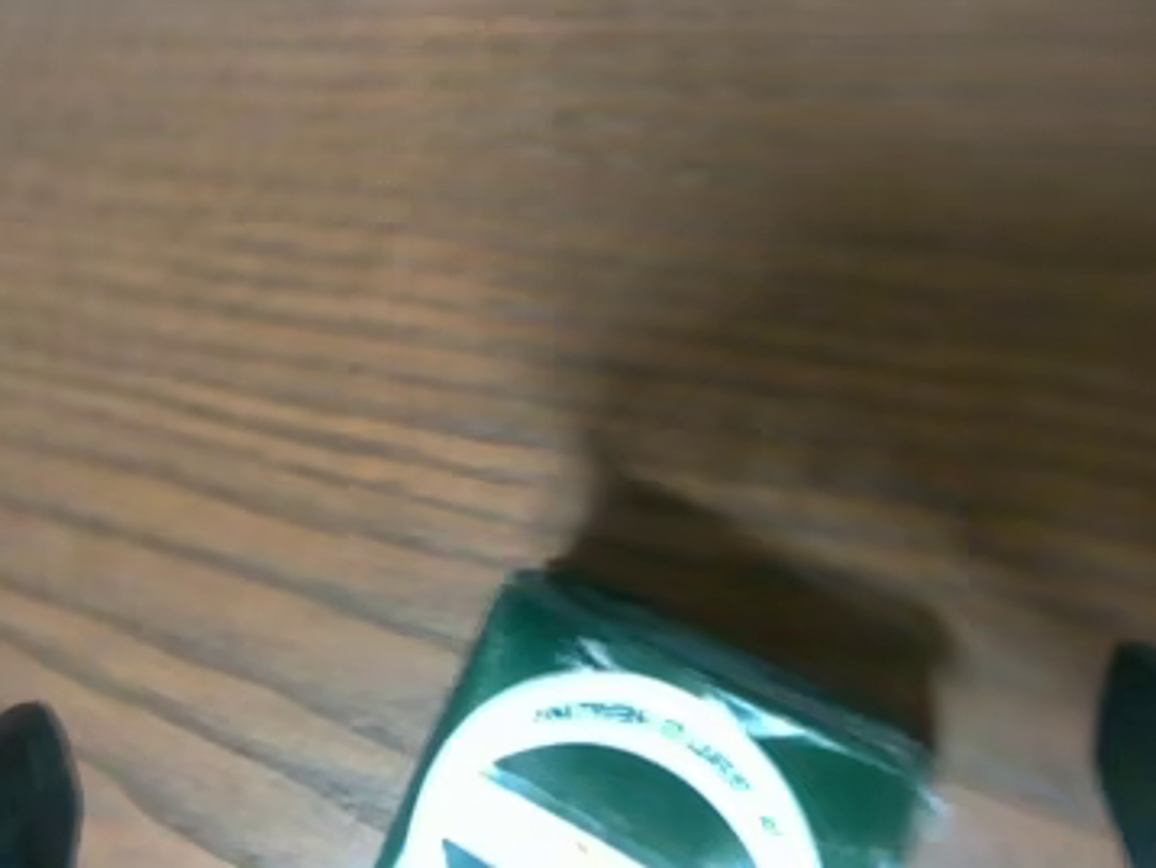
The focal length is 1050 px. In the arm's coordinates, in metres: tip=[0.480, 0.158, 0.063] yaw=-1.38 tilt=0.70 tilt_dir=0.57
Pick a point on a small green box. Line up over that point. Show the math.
Small green box: at (660, 811)
Spot straight below the gripper: (633, 728)
Error right in the image ≈ 0.003 m
Error up in the image ≈ -0.010 m
Image right, in the arm's axes = (cos(yaw), sin(yaw)) = (cos(-1.38), sin(-1.38)) = (0.190, -0.982)
Image up, in the arm's axes = (-sin(yaw), cos(yaw)) = (0.982, 0.190)
Move = error right * image right + error up * image up = 0.003 * (0.190, -0.982) + (-0.010) * (0.982, 0.190) = (-0.009, -0.005) m
New position = tip + move = (0.480, 0.158) + (-0.009, -0.005) = (0.471, 0.153) m
Distance to move = sqrt((-0.009)^2 + (-0.005)^2) = 0.010 m
Lined up already (within 0.02 m)? 0.010 < 0.02, so yes
